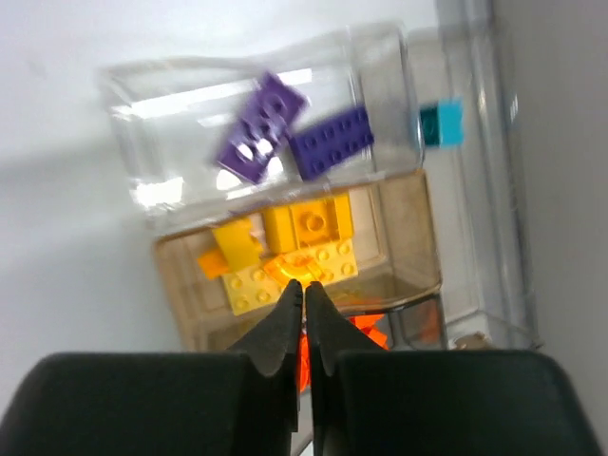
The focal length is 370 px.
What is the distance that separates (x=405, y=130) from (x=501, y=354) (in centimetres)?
21.3

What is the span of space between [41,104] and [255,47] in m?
0.133

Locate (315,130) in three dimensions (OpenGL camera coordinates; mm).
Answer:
(5, 63, -235)

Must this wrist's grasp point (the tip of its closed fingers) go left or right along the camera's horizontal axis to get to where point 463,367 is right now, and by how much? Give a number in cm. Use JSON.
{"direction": "right", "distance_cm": 1.6}

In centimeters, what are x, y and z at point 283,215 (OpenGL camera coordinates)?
(-1.6, 1.0, -24.5)

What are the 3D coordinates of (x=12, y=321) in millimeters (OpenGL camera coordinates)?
(-183, -56, -228)

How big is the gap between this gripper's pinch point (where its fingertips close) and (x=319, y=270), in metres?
0.118

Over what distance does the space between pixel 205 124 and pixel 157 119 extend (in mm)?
30

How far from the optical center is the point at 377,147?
267mm

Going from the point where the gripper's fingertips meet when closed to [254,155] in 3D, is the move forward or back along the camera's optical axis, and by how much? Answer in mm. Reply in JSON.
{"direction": "forward", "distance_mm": 83}

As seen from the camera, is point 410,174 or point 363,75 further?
point 363,75

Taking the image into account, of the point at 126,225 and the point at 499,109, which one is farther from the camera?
the point at 499,109

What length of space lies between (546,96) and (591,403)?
12.61 inches

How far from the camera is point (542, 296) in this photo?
0.402 metres

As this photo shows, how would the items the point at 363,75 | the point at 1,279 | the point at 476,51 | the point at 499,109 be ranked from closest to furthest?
the point at 1,279 → the point at 363,75 → the point at 476,51 → the point at 499,109

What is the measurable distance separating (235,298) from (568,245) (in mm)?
315

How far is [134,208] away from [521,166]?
13.55 inches

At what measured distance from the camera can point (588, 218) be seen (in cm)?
32.6

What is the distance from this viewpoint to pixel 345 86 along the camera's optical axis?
267mm

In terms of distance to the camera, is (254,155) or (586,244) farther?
(586,244)

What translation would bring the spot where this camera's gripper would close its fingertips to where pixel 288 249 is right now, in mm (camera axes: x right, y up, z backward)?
(-12, 11, -101)

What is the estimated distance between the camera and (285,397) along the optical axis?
0.058 meters

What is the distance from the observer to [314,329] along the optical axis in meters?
0.093

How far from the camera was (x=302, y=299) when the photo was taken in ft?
0.411

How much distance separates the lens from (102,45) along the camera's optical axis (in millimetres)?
220

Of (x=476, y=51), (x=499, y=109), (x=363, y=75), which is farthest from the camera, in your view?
(x=499, y=109)

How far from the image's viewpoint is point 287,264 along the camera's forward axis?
25.6 cm
